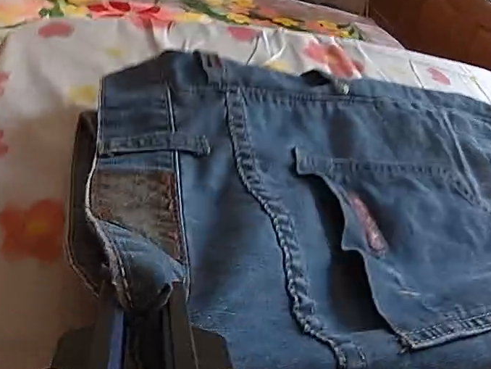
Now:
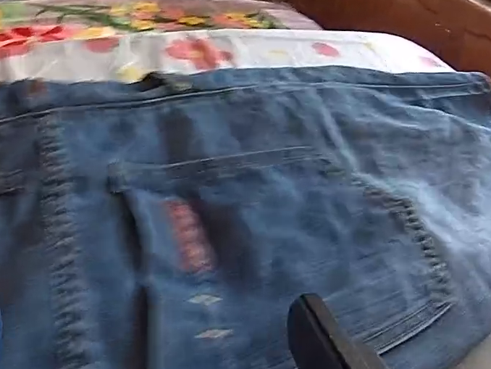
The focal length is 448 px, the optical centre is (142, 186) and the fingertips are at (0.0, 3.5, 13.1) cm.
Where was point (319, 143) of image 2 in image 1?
[452, 164]
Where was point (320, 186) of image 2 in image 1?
[456, 203]
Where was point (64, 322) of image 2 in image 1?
[292, 274]
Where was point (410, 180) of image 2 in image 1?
out of view
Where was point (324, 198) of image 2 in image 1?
[460, 213]
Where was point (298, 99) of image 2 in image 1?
[437, 120]
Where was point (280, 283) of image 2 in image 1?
[437, 275]
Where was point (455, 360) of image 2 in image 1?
out of view
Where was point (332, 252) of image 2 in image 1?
[472, 256]
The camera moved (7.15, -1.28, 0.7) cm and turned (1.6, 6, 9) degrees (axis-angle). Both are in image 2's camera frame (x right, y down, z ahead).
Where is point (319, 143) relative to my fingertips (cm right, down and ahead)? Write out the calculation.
Match in image 1: (452, 164)
Lens distortion: too large to triangulate
Depth: about 27.6 cm
Right of the camera: about 11.6 cm
Down from the camera: about -2.8 cm
From the fingertips = (right, down, depth) - fingertips = (11.6, -2.8, 27.6) - (0.0, 3.5, 13.1) = (11.6, -6.3, 14.5) cm
Is that point where the fingertips would close? no
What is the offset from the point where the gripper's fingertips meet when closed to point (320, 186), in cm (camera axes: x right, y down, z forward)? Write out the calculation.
Match in image 1: (456, 203)
Lens distortion: too large to triangulate
Depth: about 24.6 cm
Right of the camera: about 10.3 cm
Down from the camera: about 0.0 cm
From the fingertips = (right, down, depth) - fingertips = (10.3, 0.0, 24.6) - (0.0, 3.5, 13.1) = (10.3, -3.5, 11.5) cm
Is that point where the fingertips would close? no
